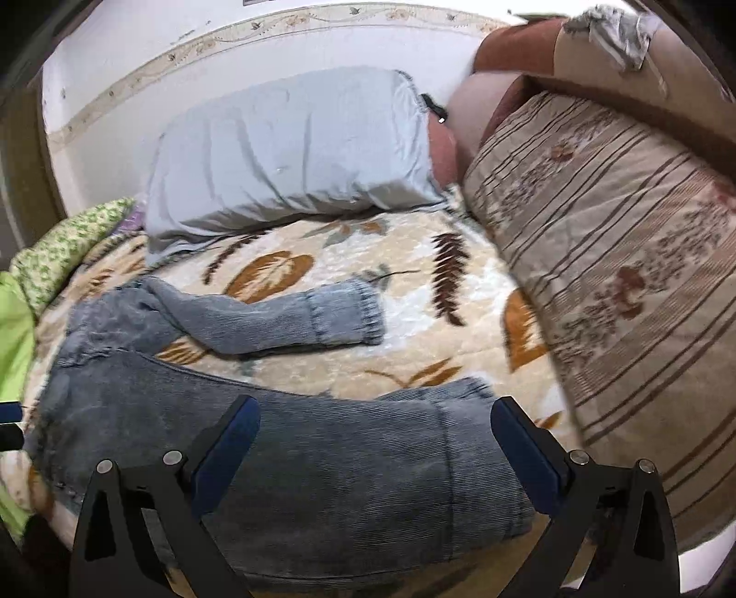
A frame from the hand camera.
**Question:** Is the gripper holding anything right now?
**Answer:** It doesn't appear to be holding anything

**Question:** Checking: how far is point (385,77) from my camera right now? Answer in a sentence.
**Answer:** Point (385,77) is at a depth of 0.484 m.

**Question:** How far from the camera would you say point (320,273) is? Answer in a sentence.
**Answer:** From the look of it, point (320,273) is 0.397 m from the camera.

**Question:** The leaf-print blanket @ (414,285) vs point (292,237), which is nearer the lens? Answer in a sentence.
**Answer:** Of the leaf-print blanket @ (414,285) and point (292,237), the one in front from the camera's view is the leaf-print blanket @ (414,285).

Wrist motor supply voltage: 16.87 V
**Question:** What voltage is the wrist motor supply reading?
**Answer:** 16.87 V

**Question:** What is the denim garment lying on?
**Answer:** The denim garment is lying on a cream blanket with a leaf pattern.

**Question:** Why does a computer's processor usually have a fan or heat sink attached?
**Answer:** It carries away the heat the processor makes so that it doesn't overheat.

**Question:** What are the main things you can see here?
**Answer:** Jeans, a blanket, a pillow, cushions and green cloths

